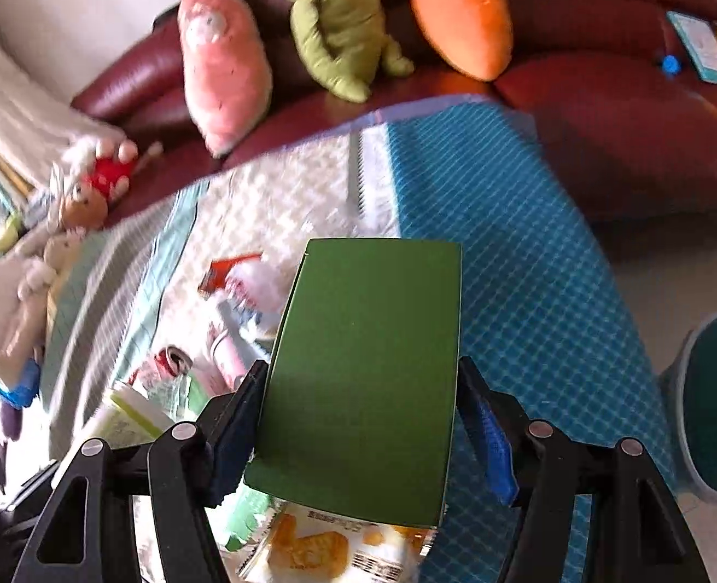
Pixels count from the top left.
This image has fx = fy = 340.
Query: Between point (627,346) and point (84,202), how much farther out is the latter?
Result: About 19.3 inches.
Query: 12 inches — is point (567,152) closer than that to the camera?
Result: No.
Query: What's the depth of point (643,234) in this frame?
Result: About 19.8 inches.
Query: Distance from camera to point (304,93): does it exceed 10 inches?
Result: Yes.
Query: Estimate, in the real 3D scene, the distance from point (643,234) to point (596,152).
Result: About 9.2 inches.
Query: how far is it point (627,346) to point (304,93)
Result: About 36.5 inches.
Query: Please report the distance between the lens and point (596,152).
Result: About 17.0 inches.
